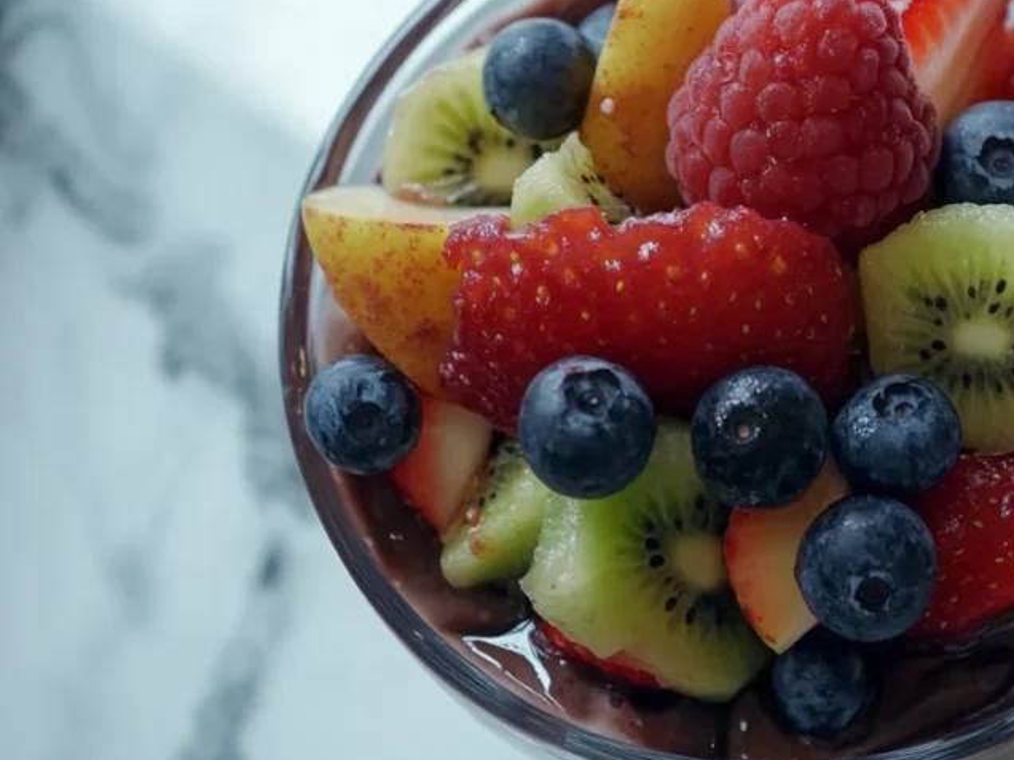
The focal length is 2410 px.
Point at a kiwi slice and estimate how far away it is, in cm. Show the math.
Position in the image: (649, 575)
Opposite edges: (601, 497), (724, 700)
Apparent size = sqrt((724 - 601)^2 + (700 - 497)^2) = 237 px
True size: about 2.7 cm
Depth = focal length * true size / apparent size = 2410 * 2.7 / 237 = 27.5 cm
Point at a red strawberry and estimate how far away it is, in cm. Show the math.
Position in the image: (644, 301)
Opposite edges: (455, 308), (853, 298)
Apparent size = sqrt((853 - 455)^2 + (308 - 298)^2) = 398 px
True size: about 4.4 cm
Depth = focal length * true size / apparent size = 2410 * 4.4 / 398 = 26.6 cm
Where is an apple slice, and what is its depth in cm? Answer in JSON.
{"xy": [651, 62], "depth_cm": 28.3}
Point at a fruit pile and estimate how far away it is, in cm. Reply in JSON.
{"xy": [766, 305], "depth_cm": 26.2}
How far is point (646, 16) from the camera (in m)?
0.282
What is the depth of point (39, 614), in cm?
34.9
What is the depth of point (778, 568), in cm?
26.6
